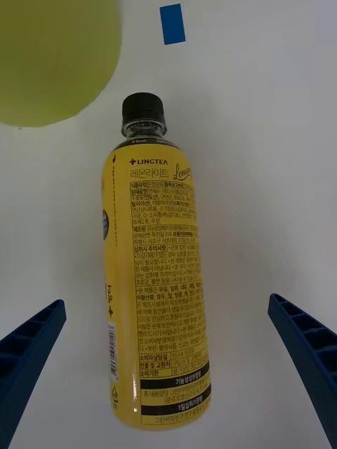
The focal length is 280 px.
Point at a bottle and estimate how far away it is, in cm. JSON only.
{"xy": [158, 280], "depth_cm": 15.4}
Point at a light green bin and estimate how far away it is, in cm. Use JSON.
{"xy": [49, 57], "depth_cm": 17.4}
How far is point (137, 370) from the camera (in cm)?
14.8
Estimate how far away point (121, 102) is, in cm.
23.8
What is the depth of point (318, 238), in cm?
21.0
